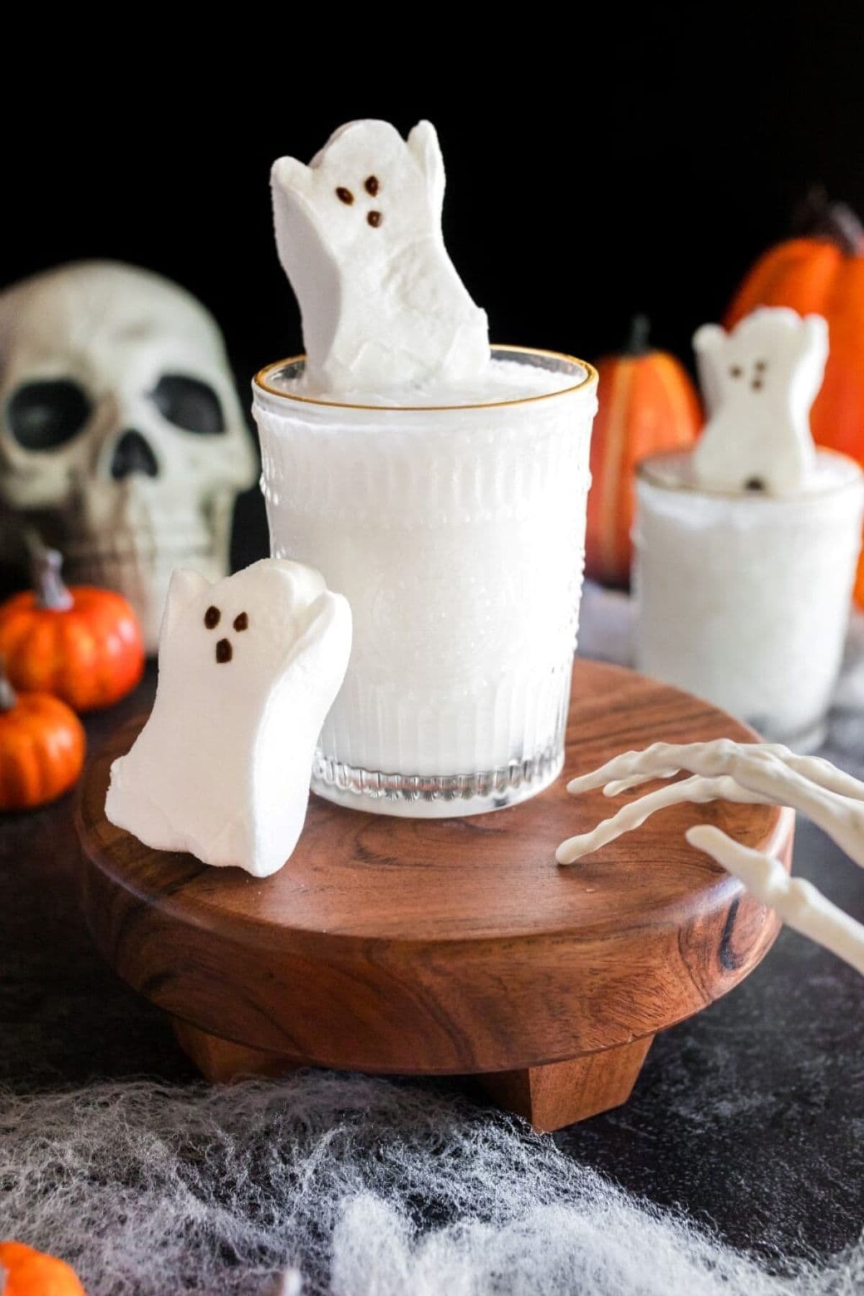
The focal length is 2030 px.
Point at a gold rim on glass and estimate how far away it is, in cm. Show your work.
Location: (382, 408)
Opposite edges: (253, 385), (595, 377)
Apparent span = √((595 − 253)² + (385 − 377)²) = 342 px
Actual span ≈ 8.0 cm
Depth = focal length × actual span / apparent span = 2030 × 8.0 / 342 = 47.5 cm
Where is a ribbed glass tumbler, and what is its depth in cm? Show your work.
Location: (441, 581)
Opposite edges: (425, 406), (460, 814)
Apparent span = √((460 − 425)² + (814 − 406)²) = 409 px
Actual span ≈ 9.4 cm
Depth = focal length × actual span / apparent span = 2030 × 9.4 / 409 = 46.7 cm
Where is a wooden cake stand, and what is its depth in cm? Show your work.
Location: (451, 926)
Opposite edges: (109, 957), (788, 863)
Apparent span = √((788 − 109)² + (957 − 863)²) = 685 px
Actual span ≈ 14.9 cm
Depth = focal length × actual span / apparent span = 2030 × 14.9 / 685 = 44.2 cm
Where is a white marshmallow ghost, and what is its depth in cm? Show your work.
Location: (235, 717)
Opposite edges: (191, 852), (286, 561)
Apparent span = √((286 − 191)² + (852 − 561)²) = 306 px
Actual span ≈ 6.7 cm
Depth = focal length × actual span / apparent span = 2030 × 6.7 / 306 = 44.4 cm
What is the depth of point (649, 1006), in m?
0.44
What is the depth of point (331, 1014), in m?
0.43
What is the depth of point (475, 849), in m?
0.47
